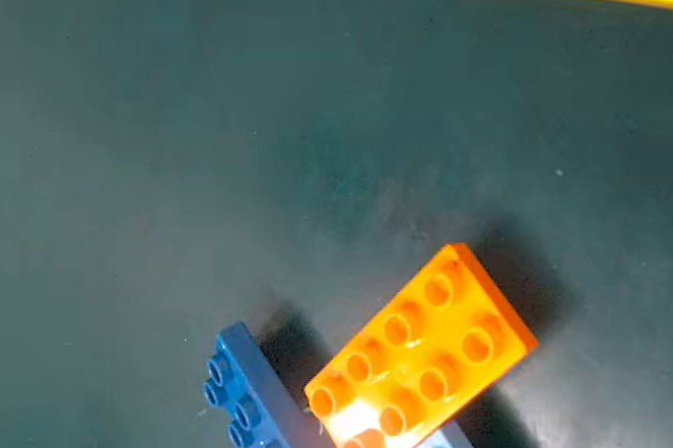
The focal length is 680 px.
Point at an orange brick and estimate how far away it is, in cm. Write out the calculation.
Position in the image: (445, 341)
Endpoints: (327, 432), (498, 291)
Size in the image = √((498 - 327)² + (432 - 291)²) = 222 px
Real size ≈ 6.4 cm
Depth = focal length × real size / size in the image = 680 × 6.4 / 222 = 19.6 cm
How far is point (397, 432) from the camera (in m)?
0.185
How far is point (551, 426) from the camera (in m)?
0.182
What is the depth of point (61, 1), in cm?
30.7
